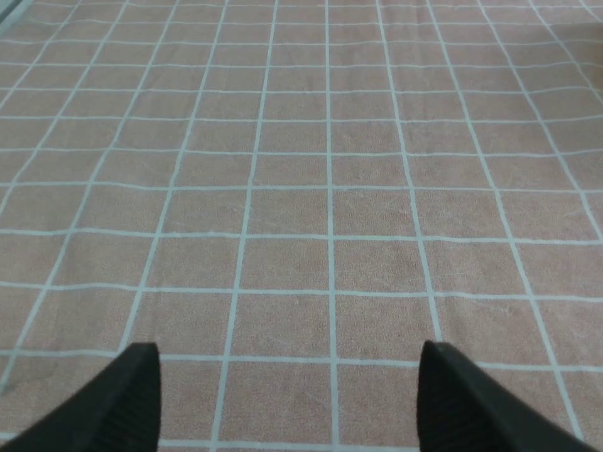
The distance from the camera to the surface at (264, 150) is 36.3 cm.
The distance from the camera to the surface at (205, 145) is 36.7 cm.
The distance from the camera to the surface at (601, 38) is 48.8 cm.
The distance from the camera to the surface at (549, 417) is 23.3 cm.
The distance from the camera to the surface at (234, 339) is 25.5 cm.
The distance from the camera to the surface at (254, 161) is 35.4 cm.
